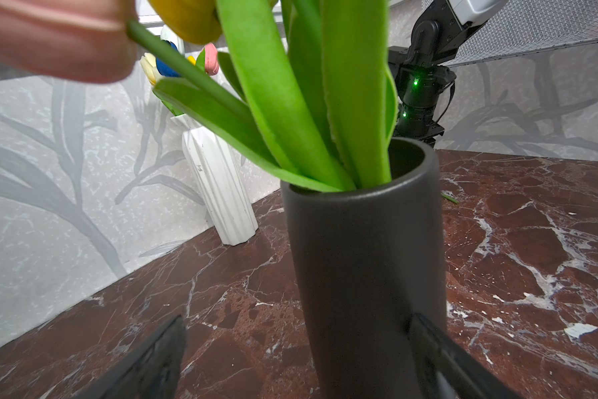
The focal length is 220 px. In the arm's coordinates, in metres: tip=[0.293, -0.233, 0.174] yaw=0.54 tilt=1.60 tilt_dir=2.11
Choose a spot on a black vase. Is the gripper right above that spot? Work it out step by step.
Black vase: at (366, 238)
Going straight down, the gripper lands: below the picture
Offset right in the picture ≈ 0.034 m
Offset up in the picture ≈ 0.002 m
Picture right, in the arm's axes = (cos(yaw), sin(yaw)) = (cos(0.54), sin(0.54)) = (0.858, 0.514)
Picture up, in the arm's axes = (-sin(yaw), cos(yaw)) = (-0.514, 0.858)
Move = offset right · picture right + offset up · picture up = 0.034 · (0.858, 0.514) + 0.002 · (-0.514, 0.858) = (0.028, 0.019) m
Target = tip + move = (0.293, -0.233) + (0.028, 0.019) = (0.321, -0.214) m
Length of the move = √(0.028² + 0.019²) = 0.034 m
Lined up (within 0.02 m)? 0.034 ≥ 0.02, so no
